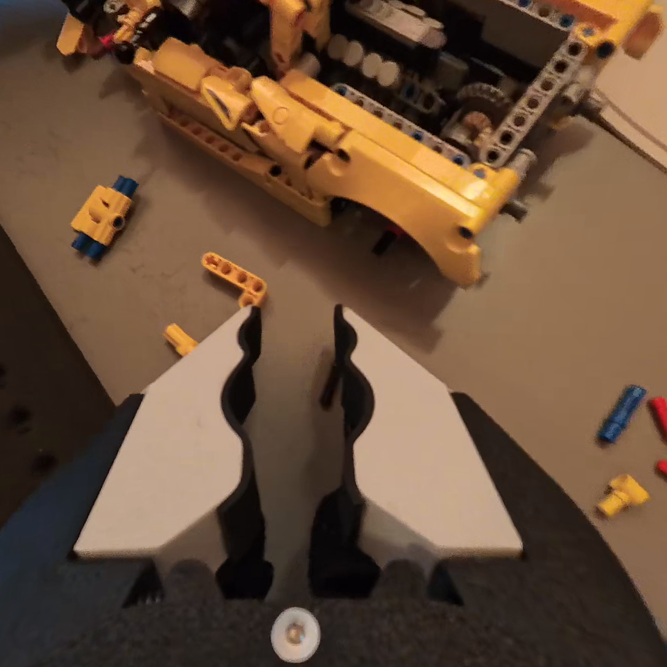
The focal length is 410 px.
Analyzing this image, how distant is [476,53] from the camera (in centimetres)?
17.8

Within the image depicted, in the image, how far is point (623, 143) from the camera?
19.0 cm

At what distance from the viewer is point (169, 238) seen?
18.4 centimetres

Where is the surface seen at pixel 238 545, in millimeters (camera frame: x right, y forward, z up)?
(-18, 71, -39)

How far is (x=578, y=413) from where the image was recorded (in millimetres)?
163

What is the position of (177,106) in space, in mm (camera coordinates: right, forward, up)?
(-70, 179, 98)

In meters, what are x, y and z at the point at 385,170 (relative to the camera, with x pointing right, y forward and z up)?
(0.015, 0.136, 0.052)

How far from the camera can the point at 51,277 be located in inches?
7.08

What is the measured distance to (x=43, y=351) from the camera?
0.16m

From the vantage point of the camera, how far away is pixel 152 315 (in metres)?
0.17

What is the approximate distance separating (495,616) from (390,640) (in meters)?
0.02

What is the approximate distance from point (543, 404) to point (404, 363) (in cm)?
8.7

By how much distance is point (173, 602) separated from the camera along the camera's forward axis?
2.00 inches

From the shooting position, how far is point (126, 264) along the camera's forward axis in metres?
0.18
